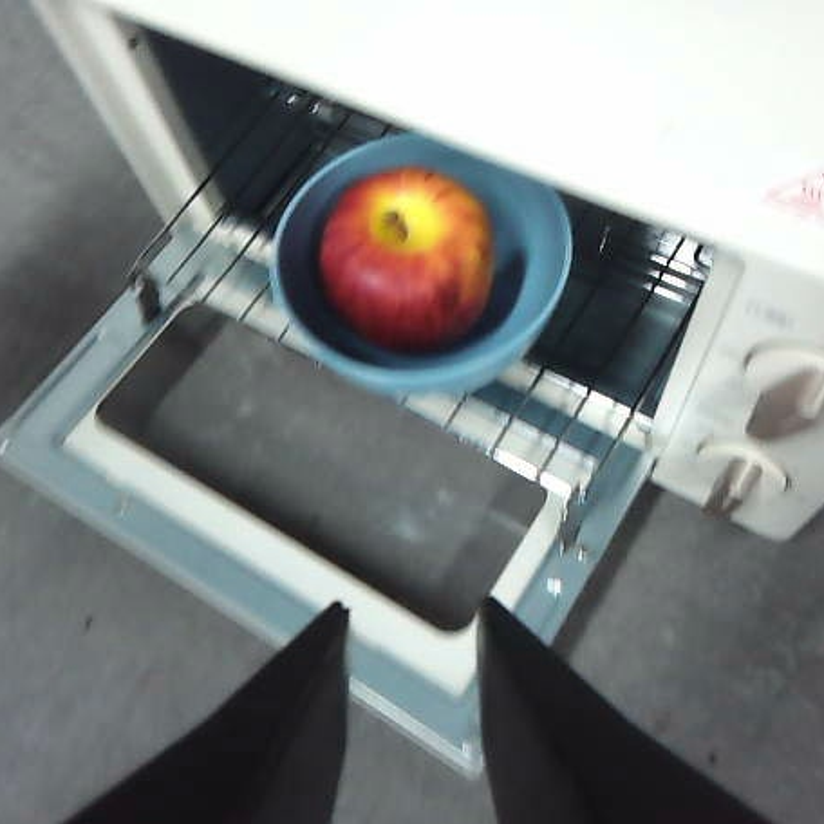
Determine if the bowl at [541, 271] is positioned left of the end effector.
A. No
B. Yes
A
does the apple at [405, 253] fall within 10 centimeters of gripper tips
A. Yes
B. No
B
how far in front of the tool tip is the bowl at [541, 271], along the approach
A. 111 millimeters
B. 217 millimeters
B
